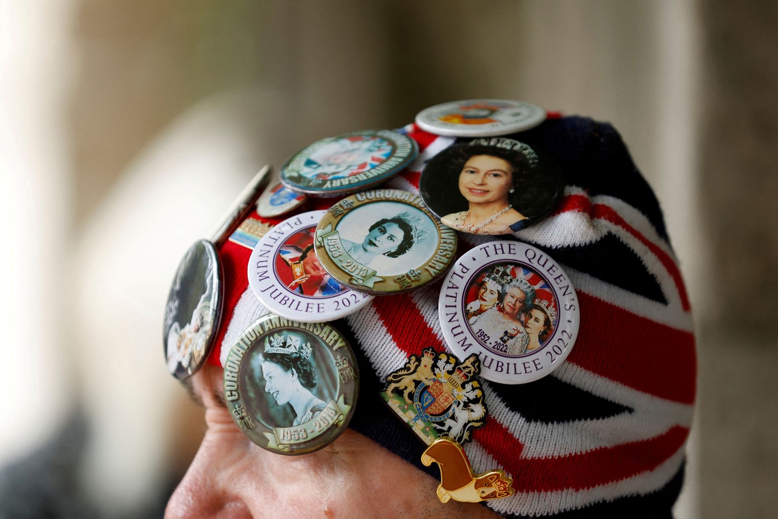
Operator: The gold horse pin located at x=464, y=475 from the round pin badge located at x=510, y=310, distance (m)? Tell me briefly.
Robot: Somewhere around 0.067 m.
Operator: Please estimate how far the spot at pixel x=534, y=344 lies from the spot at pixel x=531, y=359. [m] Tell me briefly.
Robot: About 0.006 m.
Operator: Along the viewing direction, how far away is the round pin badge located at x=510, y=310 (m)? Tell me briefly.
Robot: It's about 0.315 m away.
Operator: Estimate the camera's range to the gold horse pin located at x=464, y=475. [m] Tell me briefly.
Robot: I'd say 0.311 m.
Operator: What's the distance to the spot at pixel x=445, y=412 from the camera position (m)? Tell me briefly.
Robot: Depth: 0.309 m.
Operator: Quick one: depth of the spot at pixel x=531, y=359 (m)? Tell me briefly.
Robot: About 0.312 m from the camera.
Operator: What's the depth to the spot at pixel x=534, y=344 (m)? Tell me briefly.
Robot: Estimated at 0.313 m.
